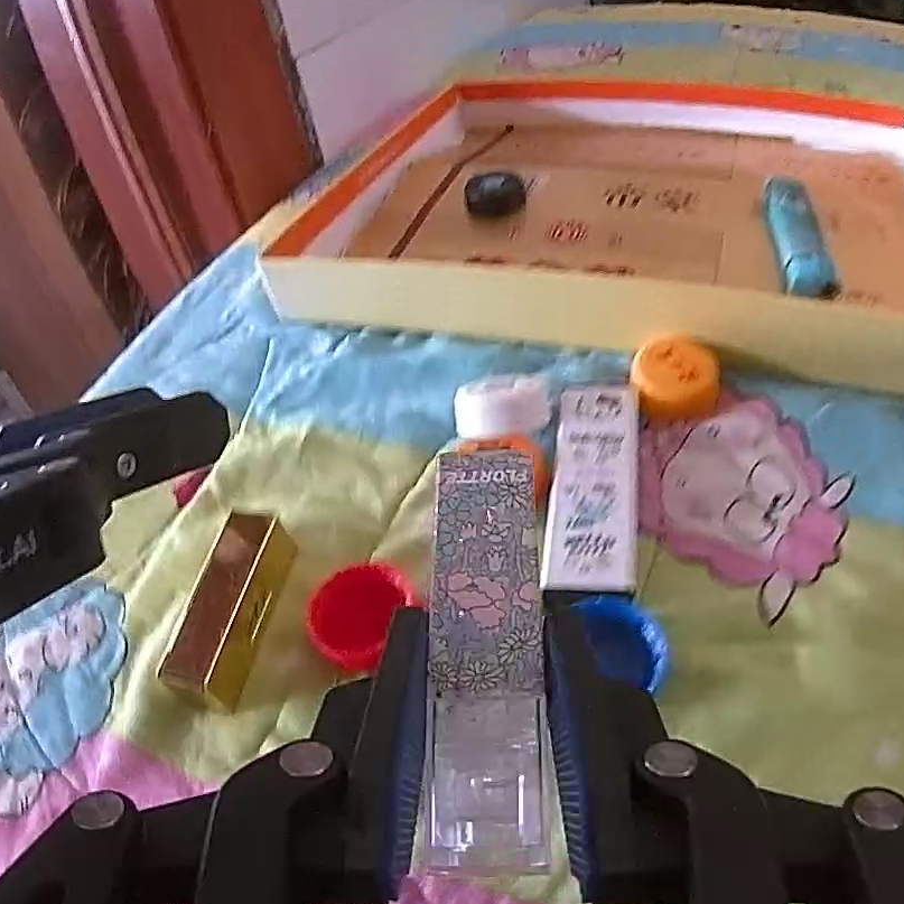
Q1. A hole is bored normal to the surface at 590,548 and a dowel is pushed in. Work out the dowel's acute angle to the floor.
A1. 89°

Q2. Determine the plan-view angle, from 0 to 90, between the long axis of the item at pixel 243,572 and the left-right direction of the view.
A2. 75°

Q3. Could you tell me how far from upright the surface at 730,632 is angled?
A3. 90°

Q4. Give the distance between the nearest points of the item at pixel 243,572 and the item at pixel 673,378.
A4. 11.9cm

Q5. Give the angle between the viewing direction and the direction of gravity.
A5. 45°

